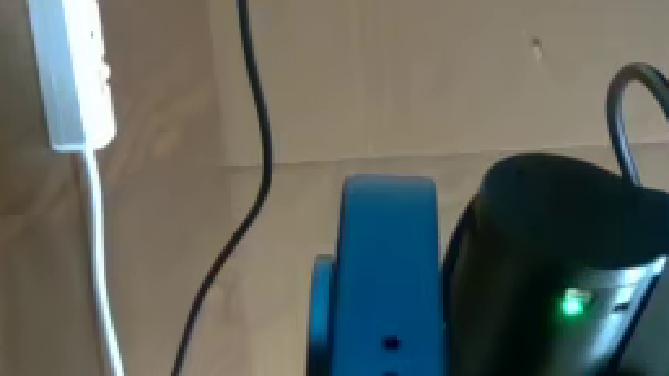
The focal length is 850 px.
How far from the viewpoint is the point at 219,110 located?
3.288 feet

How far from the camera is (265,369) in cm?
106.4

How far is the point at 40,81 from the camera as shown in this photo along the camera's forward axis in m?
0.53

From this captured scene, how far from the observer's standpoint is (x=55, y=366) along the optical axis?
0.51 metres

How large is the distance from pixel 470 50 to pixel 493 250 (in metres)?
0.73

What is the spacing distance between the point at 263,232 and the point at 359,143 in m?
0.16

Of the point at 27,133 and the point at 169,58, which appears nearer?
the point at 27,133

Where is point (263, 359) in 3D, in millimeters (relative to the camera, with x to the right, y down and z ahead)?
(-91, 219, 1062)

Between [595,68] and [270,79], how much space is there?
35.8 cm

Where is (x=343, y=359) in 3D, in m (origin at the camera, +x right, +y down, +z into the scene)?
(0.001, 0.018, 0.088)

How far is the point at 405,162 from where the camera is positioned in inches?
38.47

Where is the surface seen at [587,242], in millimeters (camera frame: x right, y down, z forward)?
(72, 16, 239)

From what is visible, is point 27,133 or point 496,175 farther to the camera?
point 27,133

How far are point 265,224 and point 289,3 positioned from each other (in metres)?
0.26

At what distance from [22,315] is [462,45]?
0.60 metres

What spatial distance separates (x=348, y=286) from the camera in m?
0.10

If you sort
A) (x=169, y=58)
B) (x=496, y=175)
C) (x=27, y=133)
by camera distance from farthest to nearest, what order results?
(x=169, y=58) > (x=27, y=133) > (x=496, y=175)

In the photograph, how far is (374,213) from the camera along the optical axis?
0.359 ft

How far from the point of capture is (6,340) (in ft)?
1.50

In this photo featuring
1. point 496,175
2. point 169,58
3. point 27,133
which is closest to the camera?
point 496,175

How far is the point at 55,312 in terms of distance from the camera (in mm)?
518

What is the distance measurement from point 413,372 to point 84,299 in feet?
1.68
